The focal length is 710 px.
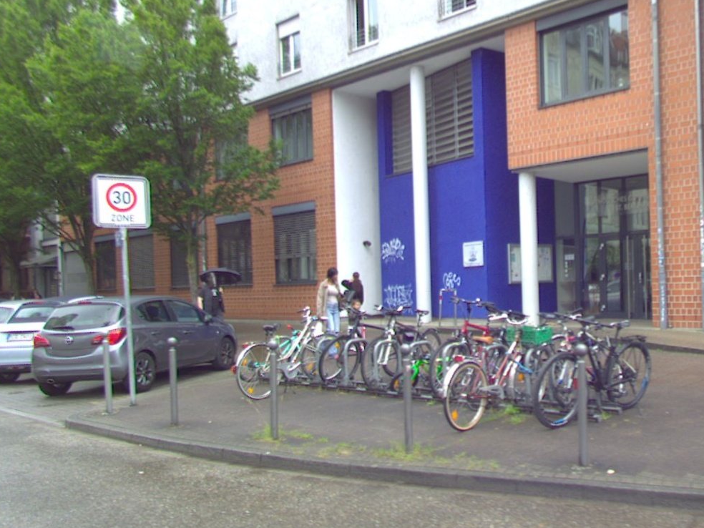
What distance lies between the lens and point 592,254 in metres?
18.5

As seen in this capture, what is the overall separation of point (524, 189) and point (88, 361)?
32.7 ft

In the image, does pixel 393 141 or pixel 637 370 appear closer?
pixel 637 370

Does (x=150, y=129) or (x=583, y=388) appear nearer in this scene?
(x=583, y=388)

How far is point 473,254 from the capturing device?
712 inches

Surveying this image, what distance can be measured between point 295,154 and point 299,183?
1.06m

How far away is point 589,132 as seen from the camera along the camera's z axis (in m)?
14.9

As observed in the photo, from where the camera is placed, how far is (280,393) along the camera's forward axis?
9571mm

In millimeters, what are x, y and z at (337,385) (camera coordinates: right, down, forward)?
(-177, 1597, 9782)

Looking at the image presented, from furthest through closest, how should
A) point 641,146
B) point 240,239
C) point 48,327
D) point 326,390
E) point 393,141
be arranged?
1. point 240,239
2. point 393,141
3. point 641,146
4. point 48,327
5. point 326,390

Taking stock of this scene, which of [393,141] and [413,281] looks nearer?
[413,281]

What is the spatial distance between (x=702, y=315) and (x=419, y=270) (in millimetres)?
8021

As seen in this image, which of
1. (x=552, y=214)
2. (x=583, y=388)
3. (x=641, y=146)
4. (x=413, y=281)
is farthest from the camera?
(x=413, y=281)

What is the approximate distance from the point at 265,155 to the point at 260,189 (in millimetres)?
3389

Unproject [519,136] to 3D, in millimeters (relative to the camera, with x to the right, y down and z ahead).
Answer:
(3915, -2925, 16412)

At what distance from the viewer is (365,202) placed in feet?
74.5

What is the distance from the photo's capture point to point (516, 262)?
18.2 meters

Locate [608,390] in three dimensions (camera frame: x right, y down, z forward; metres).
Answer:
(2.69, 1.30, 7.15)

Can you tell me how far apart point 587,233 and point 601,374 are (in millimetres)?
11908

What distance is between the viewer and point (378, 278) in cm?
2292

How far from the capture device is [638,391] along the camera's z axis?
284 inches

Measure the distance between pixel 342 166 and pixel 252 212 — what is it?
440 centimetres

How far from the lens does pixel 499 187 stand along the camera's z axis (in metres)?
18.0
